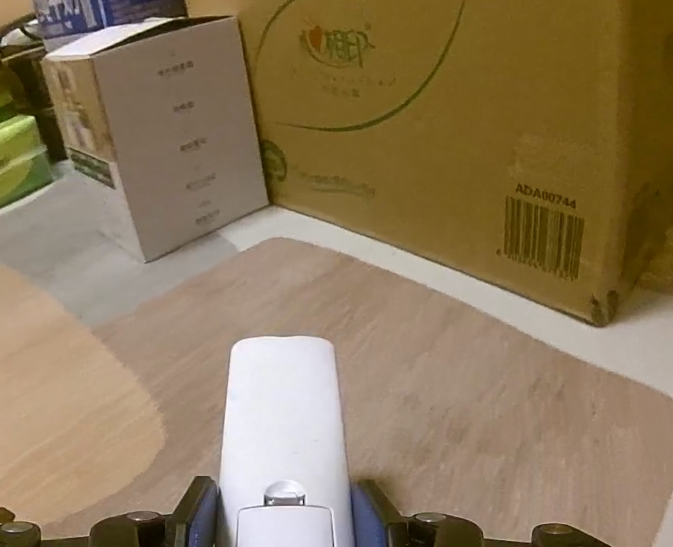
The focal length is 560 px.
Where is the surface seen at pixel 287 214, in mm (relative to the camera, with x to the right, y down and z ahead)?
(-43, -53, 508)

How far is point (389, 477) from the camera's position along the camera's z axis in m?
0.259

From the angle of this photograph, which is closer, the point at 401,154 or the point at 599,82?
the point at 599,82

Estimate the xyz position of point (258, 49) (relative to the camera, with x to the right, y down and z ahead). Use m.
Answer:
(-0.060, -0.185, 0.442)

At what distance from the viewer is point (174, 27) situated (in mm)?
406

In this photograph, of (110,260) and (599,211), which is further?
(110,260)

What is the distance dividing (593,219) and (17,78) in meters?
0.712

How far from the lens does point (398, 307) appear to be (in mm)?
374

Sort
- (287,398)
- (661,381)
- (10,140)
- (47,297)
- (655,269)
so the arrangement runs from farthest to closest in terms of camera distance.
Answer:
(10,140) > (47,297) > (655,269) > (661,381) > (287,398)

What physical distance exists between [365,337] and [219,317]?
0.340 ft

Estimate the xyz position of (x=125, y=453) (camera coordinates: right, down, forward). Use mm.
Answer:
(-113, 95, 282)

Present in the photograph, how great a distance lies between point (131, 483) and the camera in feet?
0.868

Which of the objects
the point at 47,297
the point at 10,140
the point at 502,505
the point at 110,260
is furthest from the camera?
the point at 10,140

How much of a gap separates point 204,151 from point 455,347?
0.263 meters

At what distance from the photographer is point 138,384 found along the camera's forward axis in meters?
0.331

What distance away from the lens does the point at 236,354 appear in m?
0.181

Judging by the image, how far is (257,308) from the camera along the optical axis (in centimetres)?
38.7

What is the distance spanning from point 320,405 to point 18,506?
0.669ft

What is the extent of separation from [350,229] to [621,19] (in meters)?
0.279

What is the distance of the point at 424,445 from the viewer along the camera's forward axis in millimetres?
273

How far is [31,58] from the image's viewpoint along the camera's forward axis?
26.39 inches

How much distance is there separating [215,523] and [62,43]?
25.12 inches

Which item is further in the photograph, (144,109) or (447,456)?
(144,109)
